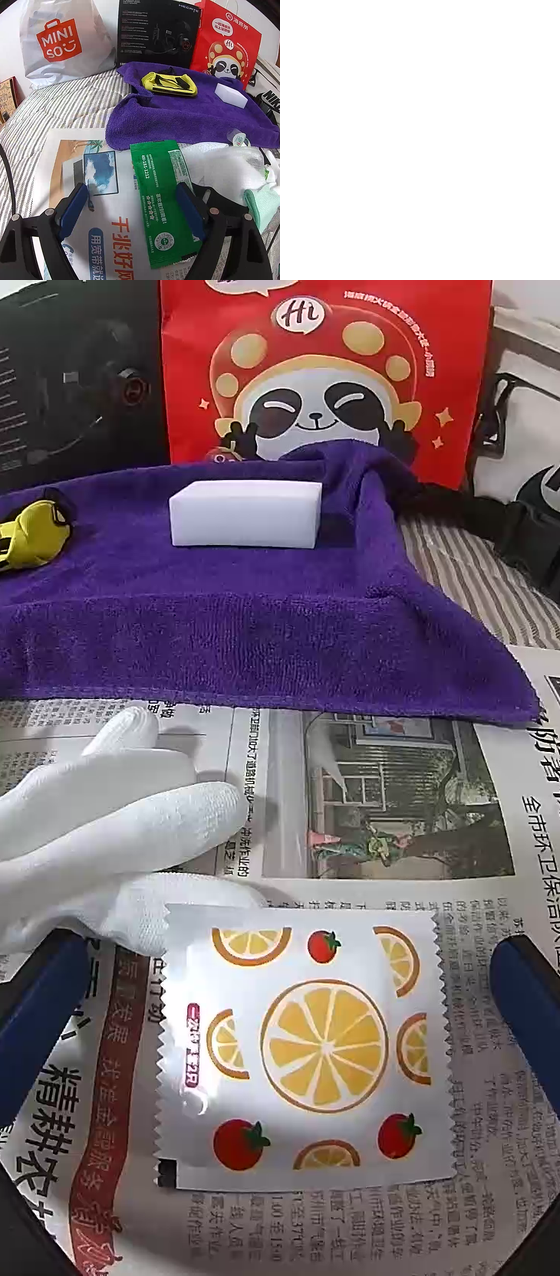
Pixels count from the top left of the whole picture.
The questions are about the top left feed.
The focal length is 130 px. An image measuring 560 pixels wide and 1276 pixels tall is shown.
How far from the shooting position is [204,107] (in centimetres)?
22.4

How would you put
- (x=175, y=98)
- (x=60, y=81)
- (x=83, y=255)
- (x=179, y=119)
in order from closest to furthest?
(x=83, y=255), (x=179, y=119), (x=175, y=98), (x=60, y=81)

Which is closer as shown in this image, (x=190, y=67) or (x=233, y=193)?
(x=233, y=193)

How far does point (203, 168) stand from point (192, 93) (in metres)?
0.148

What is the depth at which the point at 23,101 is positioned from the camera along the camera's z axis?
0.216 meters

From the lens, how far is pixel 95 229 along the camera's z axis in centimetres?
8.8

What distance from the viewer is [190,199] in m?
0.084

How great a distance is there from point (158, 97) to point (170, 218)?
0.625 feet

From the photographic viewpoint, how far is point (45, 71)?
8.91 inches

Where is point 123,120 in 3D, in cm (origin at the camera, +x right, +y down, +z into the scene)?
(-1.7, -2.1, 14.0)

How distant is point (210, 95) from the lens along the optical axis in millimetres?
270

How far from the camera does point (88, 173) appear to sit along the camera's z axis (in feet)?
0.405

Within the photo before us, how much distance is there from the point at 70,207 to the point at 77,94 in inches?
8.53

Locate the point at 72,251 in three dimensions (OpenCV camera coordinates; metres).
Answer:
(-0.054, 0.091, 0.069)

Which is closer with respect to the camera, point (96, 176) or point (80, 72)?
point (96, 176)

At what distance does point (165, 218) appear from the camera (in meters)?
0.097

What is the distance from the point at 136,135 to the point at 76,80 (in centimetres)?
24.4
